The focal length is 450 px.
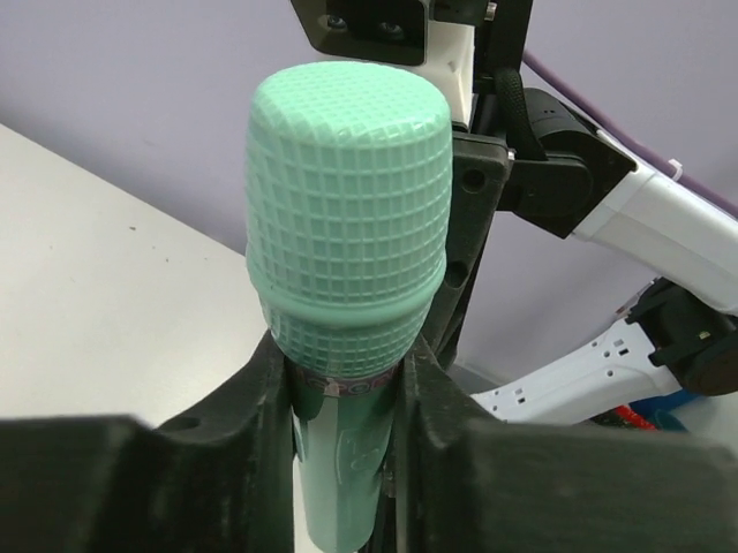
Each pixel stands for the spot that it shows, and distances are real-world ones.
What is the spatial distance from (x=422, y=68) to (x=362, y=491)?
0.147 metres

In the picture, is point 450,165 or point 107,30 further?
point 107,30

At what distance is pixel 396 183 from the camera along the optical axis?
0.077 m

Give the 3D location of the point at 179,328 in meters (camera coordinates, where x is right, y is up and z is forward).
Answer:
(-0.241, -0.059, 0.561)

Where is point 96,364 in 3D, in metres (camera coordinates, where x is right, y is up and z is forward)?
(-0.295, -0.088, 0.478)

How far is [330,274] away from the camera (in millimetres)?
86

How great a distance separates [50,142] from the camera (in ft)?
2.272

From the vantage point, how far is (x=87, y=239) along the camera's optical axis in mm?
585

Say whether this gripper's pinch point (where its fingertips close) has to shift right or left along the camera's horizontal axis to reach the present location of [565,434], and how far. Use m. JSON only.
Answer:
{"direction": "right", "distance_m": 0.023}

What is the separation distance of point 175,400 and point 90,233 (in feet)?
0.883

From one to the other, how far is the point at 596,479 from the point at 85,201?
73.8 centimetres

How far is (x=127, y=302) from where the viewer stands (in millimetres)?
550

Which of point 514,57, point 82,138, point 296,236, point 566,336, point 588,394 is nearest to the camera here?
point 296,236

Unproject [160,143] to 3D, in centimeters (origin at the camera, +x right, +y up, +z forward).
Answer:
(-31.6, 20.7, 67.0)

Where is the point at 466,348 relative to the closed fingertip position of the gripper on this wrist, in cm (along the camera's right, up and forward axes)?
(17.6, -10.1, 66.4)

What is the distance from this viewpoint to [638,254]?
0.964 ft

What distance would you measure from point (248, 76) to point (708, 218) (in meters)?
0.546

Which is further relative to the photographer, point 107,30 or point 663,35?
point 107,30

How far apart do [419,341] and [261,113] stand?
0.075 m

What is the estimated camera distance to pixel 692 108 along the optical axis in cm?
54.1

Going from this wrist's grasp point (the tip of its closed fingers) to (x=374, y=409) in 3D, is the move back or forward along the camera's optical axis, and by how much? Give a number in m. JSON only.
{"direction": "back", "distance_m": 0.025}

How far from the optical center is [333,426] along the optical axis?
0.127m

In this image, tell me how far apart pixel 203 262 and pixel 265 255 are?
24.24 inches

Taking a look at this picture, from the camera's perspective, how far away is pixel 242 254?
0.761 m

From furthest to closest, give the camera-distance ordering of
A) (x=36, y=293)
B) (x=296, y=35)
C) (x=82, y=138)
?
(x=82, y=138), (x=296, y=35), (x=36, y=293)

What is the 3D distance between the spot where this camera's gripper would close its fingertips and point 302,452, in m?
0.040

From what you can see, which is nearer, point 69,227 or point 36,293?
point 36,293
